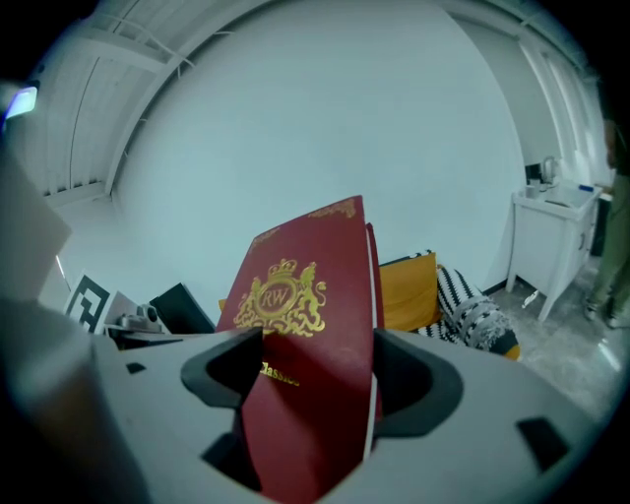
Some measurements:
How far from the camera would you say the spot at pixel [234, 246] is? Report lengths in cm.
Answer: 98.6 cm
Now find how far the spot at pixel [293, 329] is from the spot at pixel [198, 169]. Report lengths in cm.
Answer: 123.7 cm
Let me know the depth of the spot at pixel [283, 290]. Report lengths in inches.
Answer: 4.3 in
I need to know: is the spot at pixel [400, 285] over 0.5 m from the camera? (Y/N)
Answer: Y
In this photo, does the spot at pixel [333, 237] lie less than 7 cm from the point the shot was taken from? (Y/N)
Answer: N
